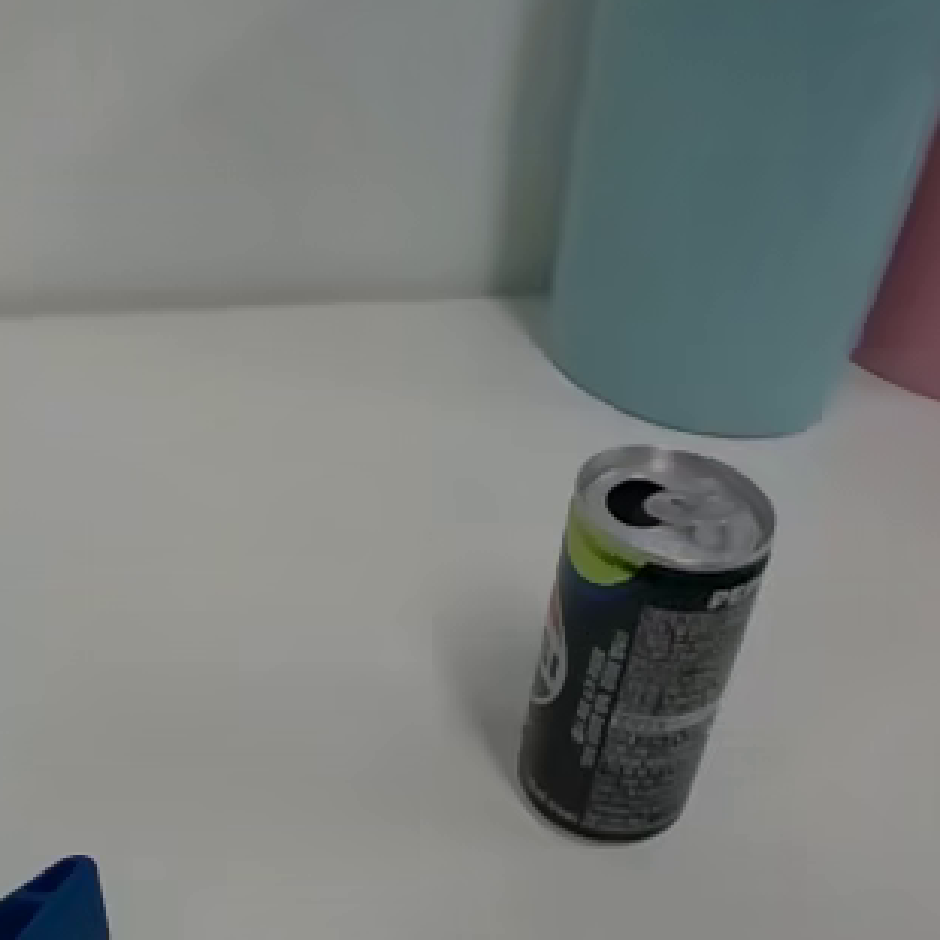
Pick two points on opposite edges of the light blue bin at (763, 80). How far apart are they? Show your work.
Physical span ≈ 14.2 cm
Opposite edges: (584, 102), (914, 178)
Span in the image = √((914 − 584)² + (178 − 102)²) = 339 px
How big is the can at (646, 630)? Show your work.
Physical span ≈ 11.0 cm
Opposite edges: (601, 837), (686, 453)
Span in the image = √((686 − 601)² + (837 − 453)²) = 393 px
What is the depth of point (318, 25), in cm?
51.4
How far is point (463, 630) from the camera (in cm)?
40.7
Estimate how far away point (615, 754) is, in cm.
31.6
